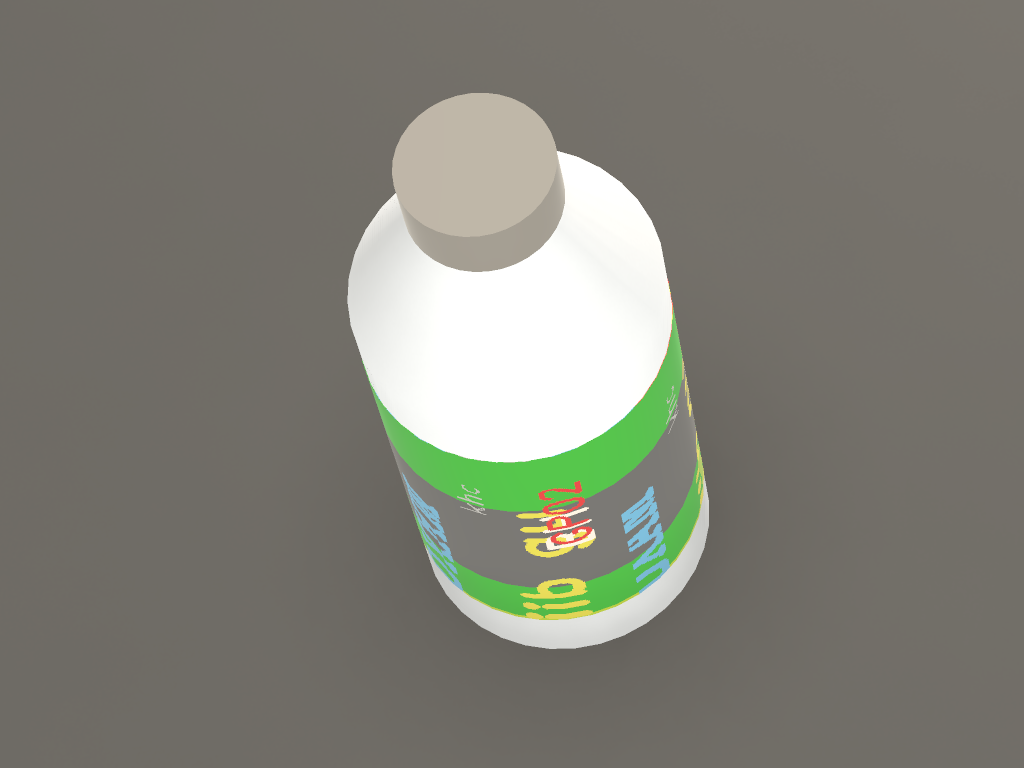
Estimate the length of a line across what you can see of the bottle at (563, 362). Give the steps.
Physical size ≈ 5.9 cm
Opposite edges: (376, 400), (678, 339)
Apparent size = sqrt((678 - 376)^2 + (400 - 339)^2) = 308 px
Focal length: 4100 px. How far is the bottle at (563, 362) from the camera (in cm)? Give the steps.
Depth = focal length * physical size / apparent size = 4100 * 5.9 / 308 = 78.5 cm
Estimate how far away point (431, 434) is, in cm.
77.5
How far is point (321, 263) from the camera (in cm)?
90.4
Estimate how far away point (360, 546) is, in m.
0.871
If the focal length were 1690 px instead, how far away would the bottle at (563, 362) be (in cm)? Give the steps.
Depth = focal length * physical size / apparent size = 1690 * 5.9 / 308 = 32.4 cm
